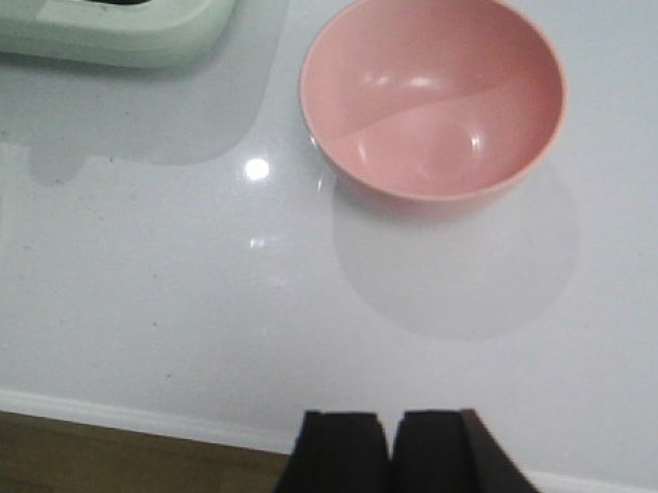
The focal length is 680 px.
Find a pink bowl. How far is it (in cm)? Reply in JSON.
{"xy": [432, 86], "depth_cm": 40.2}
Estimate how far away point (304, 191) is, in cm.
38.9
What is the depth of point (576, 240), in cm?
37.7
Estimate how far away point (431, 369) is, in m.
0.34
